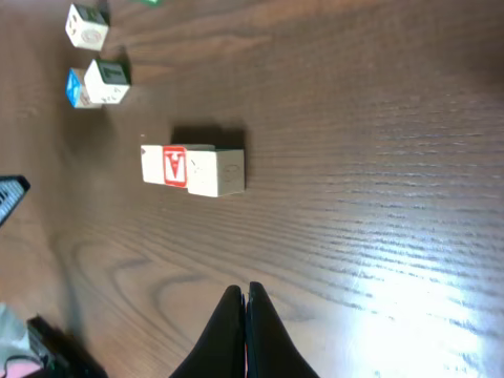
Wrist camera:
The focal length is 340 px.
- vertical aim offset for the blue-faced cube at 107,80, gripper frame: 3 centimeters up
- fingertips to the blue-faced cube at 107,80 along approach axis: 26 centimeters
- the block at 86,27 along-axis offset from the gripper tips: 30 centimeters
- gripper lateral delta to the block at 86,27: 15 centimeters to the left
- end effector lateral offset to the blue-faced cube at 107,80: 12 centimeters to the left
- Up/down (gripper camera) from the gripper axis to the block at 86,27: up
